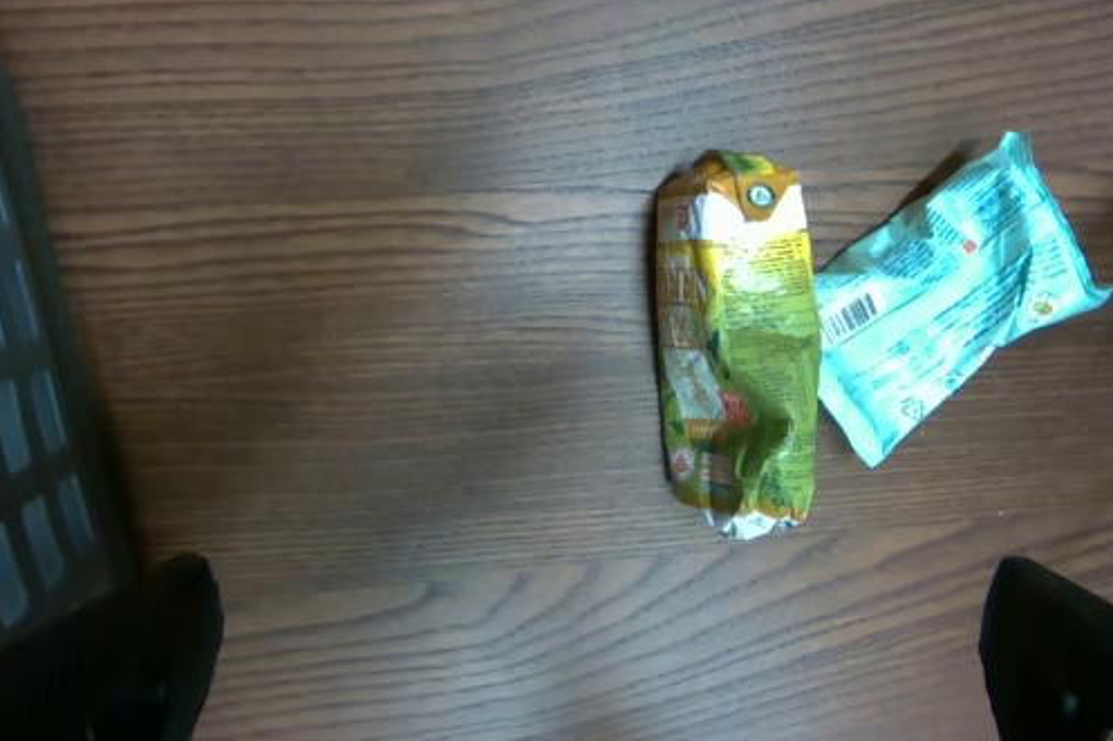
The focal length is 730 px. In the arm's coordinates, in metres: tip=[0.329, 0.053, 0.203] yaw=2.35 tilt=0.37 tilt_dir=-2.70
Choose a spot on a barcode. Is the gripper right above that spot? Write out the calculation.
Barcode: at (852, 316)
Going straight down, the gripper lands at: (523, 365)
Gap right in the image ~ 0.131 m
Gap up in the image ~ 0.022 m
Image right, in the arm's axes = (cos(yaw), sin(yaw)) = (cos(2.35), sin(2.35)) = (-0.703, 0.711)
Image up, in the arm's axes = (-sin(yaw), cos(yaw)) = (-0.711, -0.703)
Move = gap right * image right + gap up * image up = 0.131 * (-0.703, 0.711) + 0.022 * (-0.711, -0.703) = (-0.108, 0.078) m
New position = tip + move = (0.329, 0.053) + (-0.108, 0.078) = (0.221, 0.131) m
Distance to move = sqrt((-0.108)**2 + 0.078**2) = 0.133 m
Lined up (within 0.02 m)? 0.133 >= 0.02, so no
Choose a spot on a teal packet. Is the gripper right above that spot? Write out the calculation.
Teal packet: at (968, 274)
Going straight down, the gripper lands at: (523, 365)
Gap right in the image ~ 0.179 m
Gap up in the image ~ 0.039 m
Image right, in the arm's axes = (cos(yaw), sin(yaw)) = (cos(2.35), sin(2.35)) = (-0.703, 0.711)
Image up, in the arm's axes = (-sin(yaw), cos(yaw)) = (-0.711, -0.703)
Move = gap right * image right + gap up * image up = 0.179 * (-0.703, 0.711) + 0.039 * (-0.711, -0.703) = (-0.154, 0.100) m
New position = tip + move = (0.329, 0.053) + (-0.154, 0.100) = (0.175, 0.153) m
Distance to move = sqrt((-0.154)**2 + 0.100**2) = 0.184 m
Lined up (within 0.02 m)? 0.184 >= 0.02, so no
